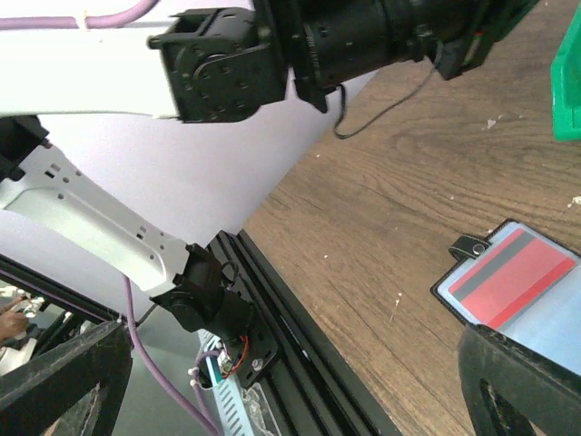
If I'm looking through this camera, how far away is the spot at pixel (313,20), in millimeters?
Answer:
Estimated at 209 millimeters.
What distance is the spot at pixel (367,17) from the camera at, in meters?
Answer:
The spot at pixel (367,17) sits about 0.210 meters away.
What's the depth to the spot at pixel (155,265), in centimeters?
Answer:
That's 39.6 centimeters.
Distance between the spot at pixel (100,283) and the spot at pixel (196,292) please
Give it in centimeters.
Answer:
They're about 41.1 centimeters apart.
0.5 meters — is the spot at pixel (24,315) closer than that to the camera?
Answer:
no
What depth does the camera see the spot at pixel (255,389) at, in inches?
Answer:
It's about 17.0 inches away.
